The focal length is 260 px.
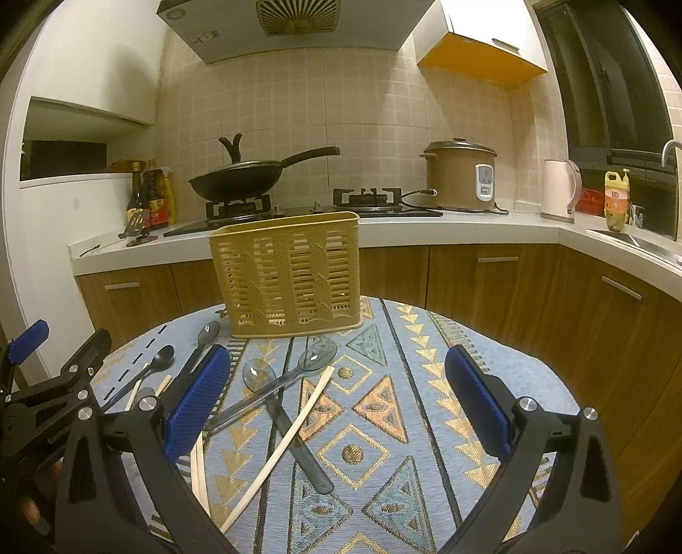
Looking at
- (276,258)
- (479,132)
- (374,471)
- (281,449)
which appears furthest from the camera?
(479,132)

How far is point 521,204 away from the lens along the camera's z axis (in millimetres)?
1056

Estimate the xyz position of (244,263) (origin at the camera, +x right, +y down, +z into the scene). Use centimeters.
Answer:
(-11.4, -1.7, 30.1)

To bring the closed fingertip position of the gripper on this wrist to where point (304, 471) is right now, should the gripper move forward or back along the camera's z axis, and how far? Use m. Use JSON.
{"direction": "forward", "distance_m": 0.028}

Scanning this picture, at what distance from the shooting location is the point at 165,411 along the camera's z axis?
0.062 meters

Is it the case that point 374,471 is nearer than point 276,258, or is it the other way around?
point 374,471

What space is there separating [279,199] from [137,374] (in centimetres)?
92.5

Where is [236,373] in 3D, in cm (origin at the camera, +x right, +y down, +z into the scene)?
(-11.8, 11.0, 27.0)

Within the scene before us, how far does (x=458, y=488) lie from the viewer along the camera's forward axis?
12.7 centimetres

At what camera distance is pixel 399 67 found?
0.886m

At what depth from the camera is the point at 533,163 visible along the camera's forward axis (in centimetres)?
92.1

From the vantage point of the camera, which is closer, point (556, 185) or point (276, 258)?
point (276, 258)

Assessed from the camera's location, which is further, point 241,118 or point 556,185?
point 241,118

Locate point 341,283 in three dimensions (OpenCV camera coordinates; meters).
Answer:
(0.002, 0.007, 0.323)

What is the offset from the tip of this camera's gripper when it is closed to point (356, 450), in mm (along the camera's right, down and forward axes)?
(12, 101, 46)

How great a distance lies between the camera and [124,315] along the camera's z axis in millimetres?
544

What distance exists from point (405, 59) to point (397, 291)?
1.088 metres

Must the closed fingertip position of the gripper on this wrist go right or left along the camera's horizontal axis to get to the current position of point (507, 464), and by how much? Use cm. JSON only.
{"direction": "right", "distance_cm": 4.0}

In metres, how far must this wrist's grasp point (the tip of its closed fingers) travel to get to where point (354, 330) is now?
0.217

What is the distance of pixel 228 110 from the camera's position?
897 mm

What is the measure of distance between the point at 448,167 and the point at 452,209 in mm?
145

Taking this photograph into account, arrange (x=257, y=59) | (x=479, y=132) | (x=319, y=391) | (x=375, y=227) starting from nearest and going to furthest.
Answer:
(x=319, y=391), (x=375, y=227), (x=257, y=59), (x=479, y=132)

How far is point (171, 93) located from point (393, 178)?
1.146 m

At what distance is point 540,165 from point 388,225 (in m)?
1.011

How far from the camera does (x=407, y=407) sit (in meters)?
0.213

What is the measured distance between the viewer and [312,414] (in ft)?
0.702

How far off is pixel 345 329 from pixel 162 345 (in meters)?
0.277
